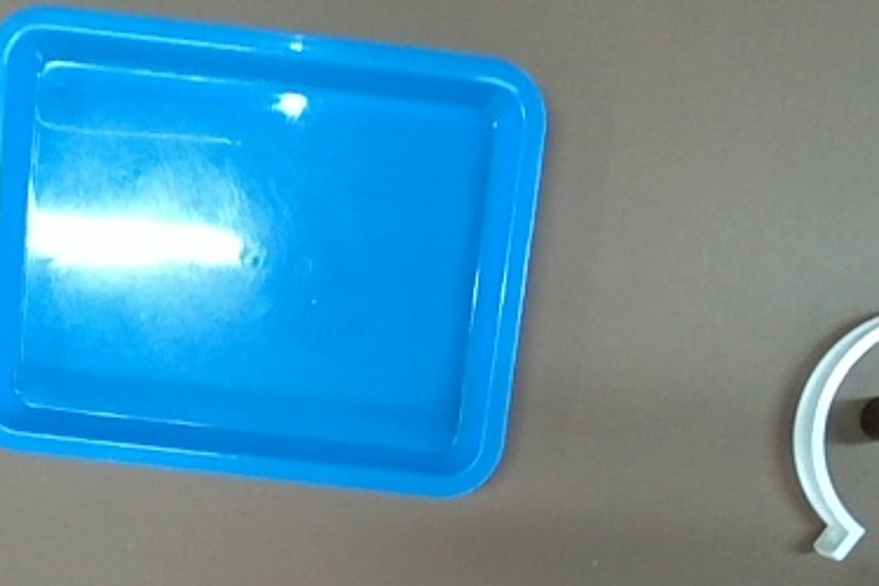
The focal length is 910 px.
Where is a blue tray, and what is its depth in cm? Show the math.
Location: (251, 240)
Opposite edges: (223, 471), (271, 33)
Size in the image = √((271 − 223)² + (471 − 33)²) = 441 px
Real size ≈ 26.1 cm
Distance from the camera = focal length × real size / size in the image = 910 × 26.1 / 441 = 53.9 cm
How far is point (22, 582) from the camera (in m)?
0.596
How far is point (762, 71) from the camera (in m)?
0.564
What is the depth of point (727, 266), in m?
0.579
